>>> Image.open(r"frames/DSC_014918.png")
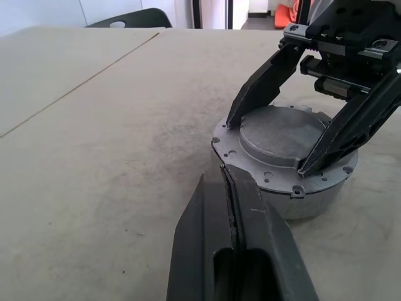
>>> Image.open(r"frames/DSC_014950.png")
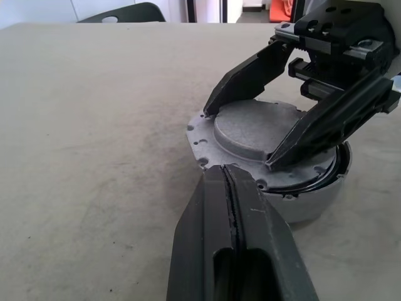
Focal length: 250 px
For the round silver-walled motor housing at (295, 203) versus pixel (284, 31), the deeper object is pixel (284, 31).
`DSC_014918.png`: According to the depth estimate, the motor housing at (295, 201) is 133 mm from the camera.
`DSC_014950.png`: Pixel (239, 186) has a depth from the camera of 75 mm.
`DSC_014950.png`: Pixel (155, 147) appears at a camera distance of 198 mm.
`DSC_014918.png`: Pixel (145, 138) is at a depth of 221 mm.
